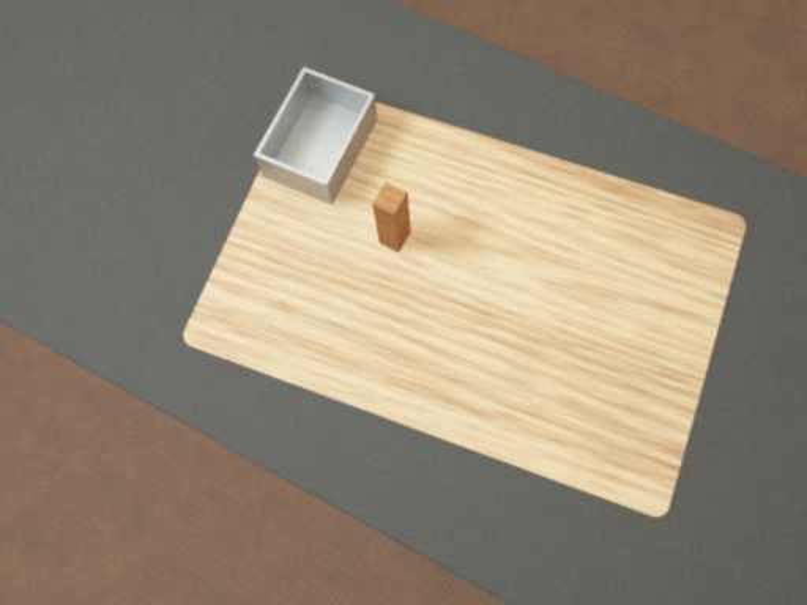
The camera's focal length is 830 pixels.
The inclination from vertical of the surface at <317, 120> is 90°.
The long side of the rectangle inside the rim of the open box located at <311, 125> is 0.109 m.
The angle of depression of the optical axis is 72°.
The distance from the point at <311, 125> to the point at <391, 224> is 0.194 m.
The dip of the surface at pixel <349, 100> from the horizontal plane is 89°.
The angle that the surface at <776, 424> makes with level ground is 0°.
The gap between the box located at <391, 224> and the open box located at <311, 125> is 0.067 m.
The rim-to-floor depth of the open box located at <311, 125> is 0.048 m.
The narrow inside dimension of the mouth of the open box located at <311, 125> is 0.078 m.
